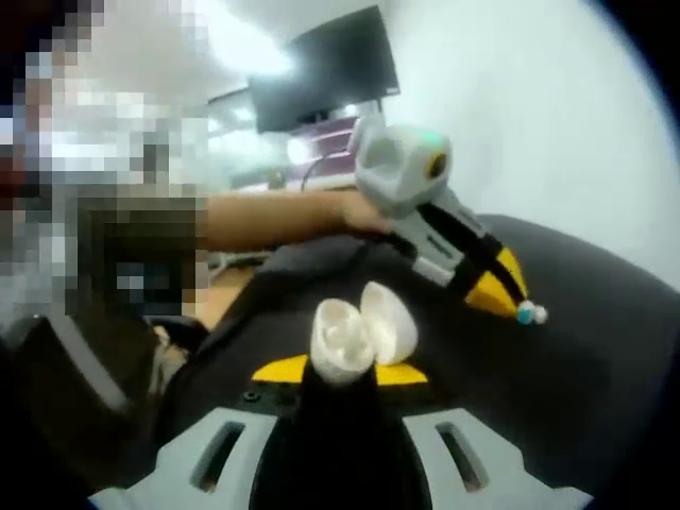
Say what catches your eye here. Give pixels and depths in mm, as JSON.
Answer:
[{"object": "open charging case", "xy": [359, 335], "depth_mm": 107}]

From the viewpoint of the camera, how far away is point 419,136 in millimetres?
129

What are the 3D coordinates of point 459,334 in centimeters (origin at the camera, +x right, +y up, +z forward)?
(8.5, -5.6, 13.8)

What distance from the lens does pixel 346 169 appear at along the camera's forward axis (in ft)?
2.360

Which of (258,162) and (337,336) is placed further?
(258,162)

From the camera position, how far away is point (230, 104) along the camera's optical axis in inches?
83.61

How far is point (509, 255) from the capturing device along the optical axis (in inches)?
6.05

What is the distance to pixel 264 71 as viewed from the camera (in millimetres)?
699

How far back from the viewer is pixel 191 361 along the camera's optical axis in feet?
0.411

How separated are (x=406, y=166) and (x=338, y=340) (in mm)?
117

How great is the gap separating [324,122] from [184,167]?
8.348ft

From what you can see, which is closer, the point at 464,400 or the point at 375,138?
the point at 464,400

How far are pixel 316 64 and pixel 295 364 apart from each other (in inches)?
34.82

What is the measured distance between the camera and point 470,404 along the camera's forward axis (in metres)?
0.082

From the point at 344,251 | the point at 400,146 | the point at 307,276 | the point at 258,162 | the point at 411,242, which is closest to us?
the point at 400,146

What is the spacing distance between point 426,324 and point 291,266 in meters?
0.211

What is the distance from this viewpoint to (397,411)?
62 millimetres

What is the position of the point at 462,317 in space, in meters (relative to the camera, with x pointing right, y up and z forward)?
(0.097, -0.048, 0.156)
